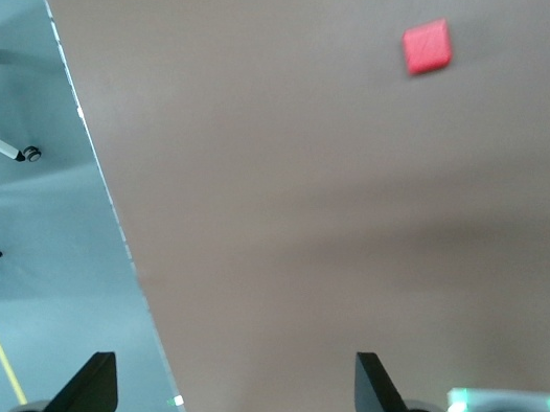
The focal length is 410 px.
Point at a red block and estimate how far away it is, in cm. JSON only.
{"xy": [428, 49], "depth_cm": 48.7}
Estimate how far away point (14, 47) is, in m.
2.106
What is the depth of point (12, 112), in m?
2.250
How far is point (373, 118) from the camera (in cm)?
58.0
